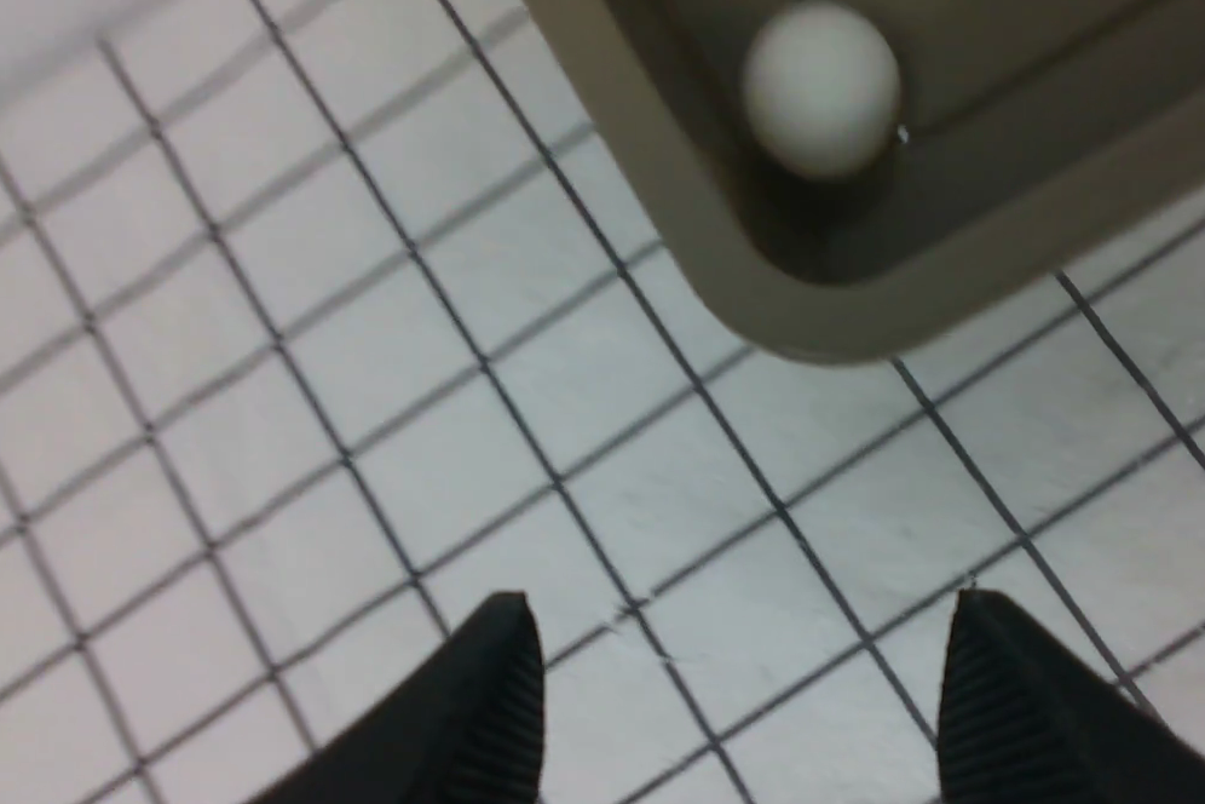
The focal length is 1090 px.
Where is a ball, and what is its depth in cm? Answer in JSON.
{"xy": [823, 73], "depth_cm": 27.5}
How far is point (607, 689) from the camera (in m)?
0.287
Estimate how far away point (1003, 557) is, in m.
0.277
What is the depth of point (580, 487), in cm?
29.7
